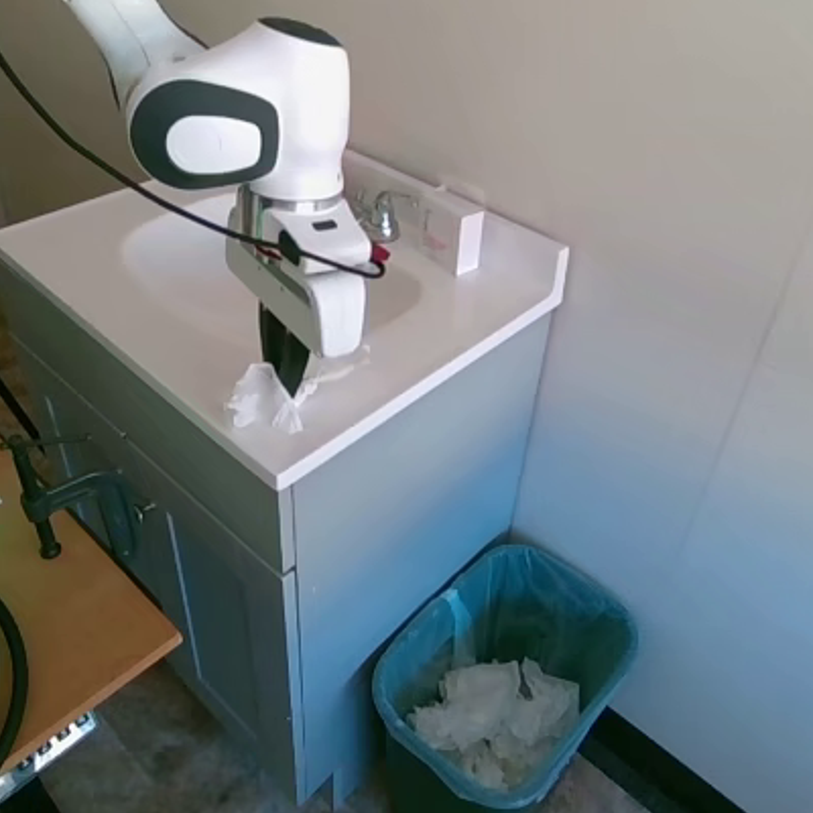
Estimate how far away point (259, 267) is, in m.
0.736
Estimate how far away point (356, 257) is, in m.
0.649
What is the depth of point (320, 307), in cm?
64.4
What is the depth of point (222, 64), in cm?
58.9
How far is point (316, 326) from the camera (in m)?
0.665
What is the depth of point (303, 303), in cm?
67.7
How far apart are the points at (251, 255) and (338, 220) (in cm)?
12.1
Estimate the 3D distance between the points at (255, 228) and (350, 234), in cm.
8.3
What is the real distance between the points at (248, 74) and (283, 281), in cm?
18.4
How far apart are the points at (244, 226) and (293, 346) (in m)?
0.121
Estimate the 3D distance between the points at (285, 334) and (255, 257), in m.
0.078
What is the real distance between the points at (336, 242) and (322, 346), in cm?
8.8
